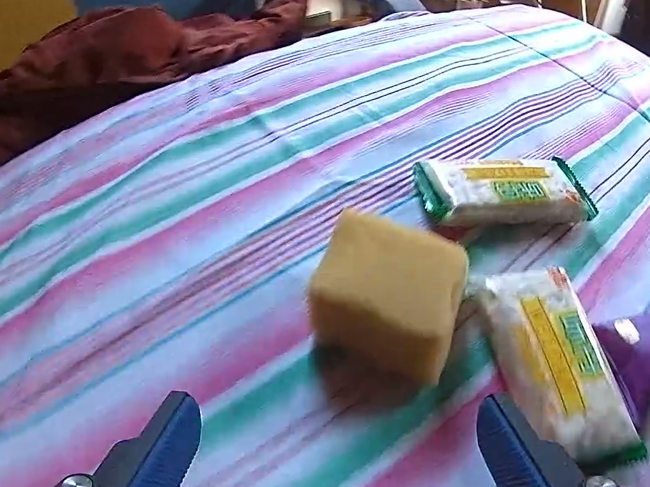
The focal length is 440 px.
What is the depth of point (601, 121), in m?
0.335
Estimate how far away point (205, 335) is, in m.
0.204
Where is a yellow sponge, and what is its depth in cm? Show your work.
Position in the image: (384, 290)
Opposite edges: (319, 265), (454, 319)
Size in the image = √((454 - 319)² + (319 - 265)²) = 145 px
Physical size ≈ 6.1 cm
Depth = focal length × physical size / size in the image = 440 × 6.1 / 145 = 18.5 cm
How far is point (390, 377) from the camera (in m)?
0.192
